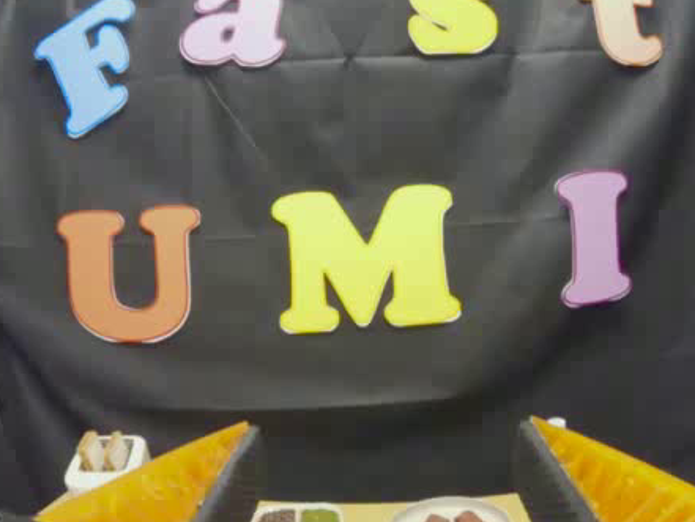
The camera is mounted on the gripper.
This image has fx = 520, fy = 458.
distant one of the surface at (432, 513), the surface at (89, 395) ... the surface at (89, 395)
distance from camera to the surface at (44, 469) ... 35.5 inches
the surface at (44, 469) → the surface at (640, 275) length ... 55.3 inches
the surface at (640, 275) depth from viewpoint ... 37.6 inches
